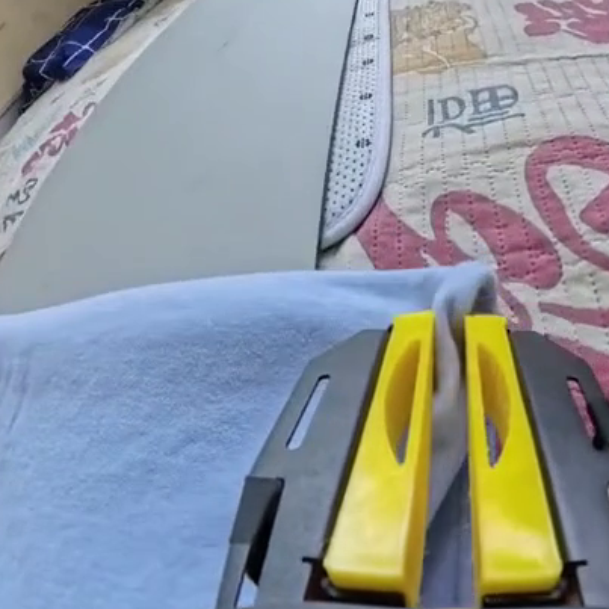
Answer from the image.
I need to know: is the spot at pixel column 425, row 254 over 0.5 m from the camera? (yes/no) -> No
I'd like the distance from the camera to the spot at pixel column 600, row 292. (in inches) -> About 7.6 in
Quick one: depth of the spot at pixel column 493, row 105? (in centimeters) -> About 30.8 cm
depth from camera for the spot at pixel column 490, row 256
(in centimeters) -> About 23.9 cm
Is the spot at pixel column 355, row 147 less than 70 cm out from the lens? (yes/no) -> Yes
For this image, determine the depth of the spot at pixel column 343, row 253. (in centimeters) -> About 28.8 cm
